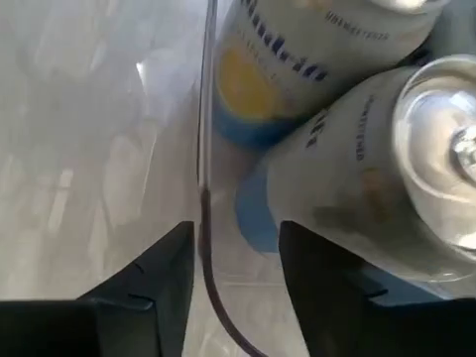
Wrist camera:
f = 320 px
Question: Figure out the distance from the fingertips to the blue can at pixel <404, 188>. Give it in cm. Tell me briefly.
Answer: 5.0 cm.

